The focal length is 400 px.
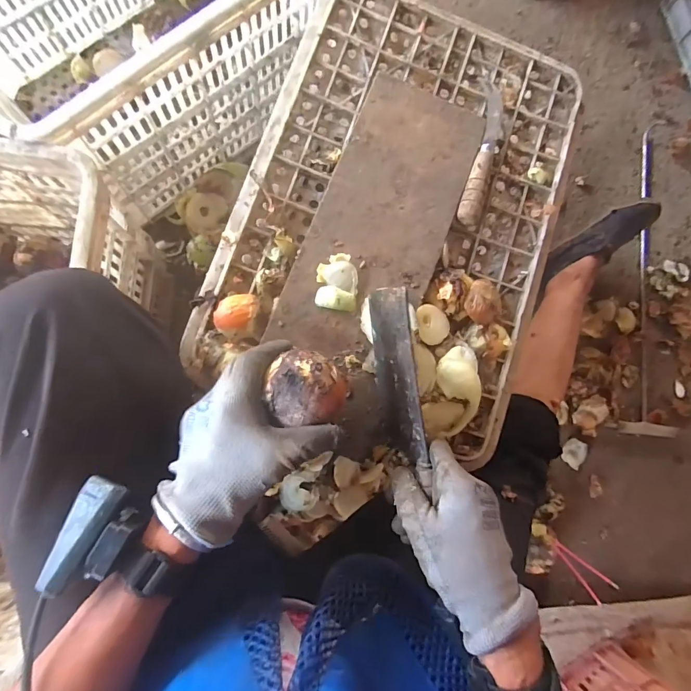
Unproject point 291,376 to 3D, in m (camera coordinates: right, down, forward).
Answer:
(-0.040, 0.023, 0.297)

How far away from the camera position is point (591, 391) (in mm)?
731

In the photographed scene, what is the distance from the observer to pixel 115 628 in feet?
0.830

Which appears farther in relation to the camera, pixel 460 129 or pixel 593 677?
pixel 593 677

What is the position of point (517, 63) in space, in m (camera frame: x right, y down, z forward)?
(0.204, -0.334, 0.475)

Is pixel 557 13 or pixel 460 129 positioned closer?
pixel 460 129

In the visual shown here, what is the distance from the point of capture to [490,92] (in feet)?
1.471

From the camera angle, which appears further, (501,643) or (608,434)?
(608,434)

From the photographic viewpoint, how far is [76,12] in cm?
62.3

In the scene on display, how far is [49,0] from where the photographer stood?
1.925 feet

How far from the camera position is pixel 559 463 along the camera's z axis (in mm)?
722

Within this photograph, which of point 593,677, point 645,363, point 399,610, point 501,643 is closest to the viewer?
point 501,643

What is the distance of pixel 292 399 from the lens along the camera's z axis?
298 mm

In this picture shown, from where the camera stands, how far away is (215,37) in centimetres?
47.2

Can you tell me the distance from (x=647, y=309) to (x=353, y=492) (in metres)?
0.662

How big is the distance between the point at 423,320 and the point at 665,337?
63.4 cm

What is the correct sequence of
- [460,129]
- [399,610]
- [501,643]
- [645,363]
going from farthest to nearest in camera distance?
1. [645,363]
2. [460,129]
3. [399,610]
4. [501,643]

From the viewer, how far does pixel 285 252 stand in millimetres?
418

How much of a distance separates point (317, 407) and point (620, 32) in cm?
105.1

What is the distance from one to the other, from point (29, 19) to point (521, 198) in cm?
74.4

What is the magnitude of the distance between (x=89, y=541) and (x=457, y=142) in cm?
49.1

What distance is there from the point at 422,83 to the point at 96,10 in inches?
22.38

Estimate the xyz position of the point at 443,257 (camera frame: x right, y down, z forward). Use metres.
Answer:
(0.105, -0.094, 0.431)
